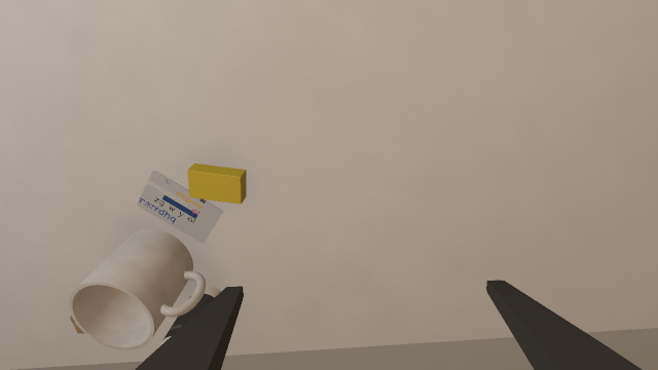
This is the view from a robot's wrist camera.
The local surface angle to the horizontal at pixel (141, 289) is 90°.
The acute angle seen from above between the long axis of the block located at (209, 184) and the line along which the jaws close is 6°.
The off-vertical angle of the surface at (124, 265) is 1°.
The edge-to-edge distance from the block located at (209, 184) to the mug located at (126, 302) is 72 millimetres.
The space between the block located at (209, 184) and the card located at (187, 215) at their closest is 6 millimetres.
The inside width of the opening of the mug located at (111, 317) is 82 millimetres.
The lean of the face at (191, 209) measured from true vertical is 90°.
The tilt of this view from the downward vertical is 27°.
